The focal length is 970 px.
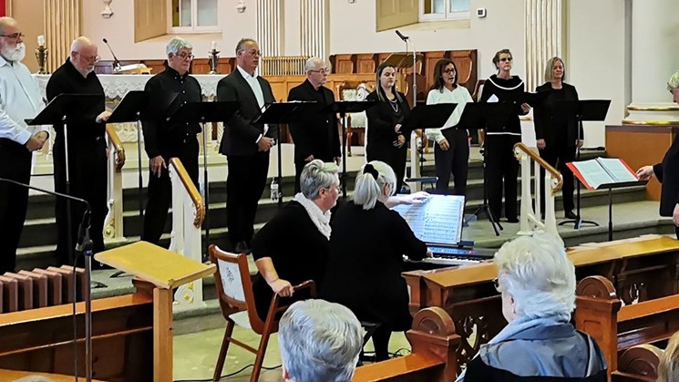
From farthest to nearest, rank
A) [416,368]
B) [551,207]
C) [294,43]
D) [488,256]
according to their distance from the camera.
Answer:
1. [294,43]
2. [551,207]
3. [488,256]
4. [416,368]

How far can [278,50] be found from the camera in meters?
14.1

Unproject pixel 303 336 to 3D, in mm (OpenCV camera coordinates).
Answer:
(-81, 332, 2223)

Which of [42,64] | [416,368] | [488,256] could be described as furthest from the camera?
[42,64]

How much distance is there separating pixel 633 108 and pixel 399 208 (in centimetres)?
566

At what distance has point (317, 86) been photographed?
7.54 metres

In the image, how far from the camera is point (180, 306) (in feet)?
19.6

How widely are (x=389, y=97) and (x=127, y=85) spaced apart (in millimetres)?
2767

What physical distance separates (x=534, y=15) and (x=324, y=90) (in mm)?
4887

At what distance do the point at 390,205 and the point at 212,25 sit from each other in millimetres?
10527

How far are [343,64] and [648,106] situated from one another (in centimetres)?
472

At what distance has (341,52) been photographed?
1388 cm

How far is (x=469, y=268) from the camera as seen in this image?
167 inches

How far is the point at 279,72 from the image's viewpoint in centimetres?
1359

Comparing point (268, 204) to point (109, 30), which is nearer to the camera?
point (268, 204)

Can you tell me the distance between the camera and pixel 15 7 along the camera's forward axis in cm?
1463

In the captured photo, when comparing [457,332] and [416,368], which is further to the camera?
[457,332]

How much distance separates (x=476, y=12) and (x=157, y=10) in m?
5.64

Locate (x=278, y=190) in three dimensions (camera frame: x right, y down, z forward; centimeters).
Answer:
(-47, -1, 756)

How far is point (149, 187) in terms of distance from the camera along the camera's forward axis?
6.45 meters

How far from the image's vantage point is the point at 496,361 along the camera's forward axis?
2.49m

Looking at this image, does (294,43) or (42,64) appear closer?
(42,64)

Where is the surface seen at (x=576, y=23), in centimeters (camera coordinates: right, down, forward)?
(275, -195, 1126)
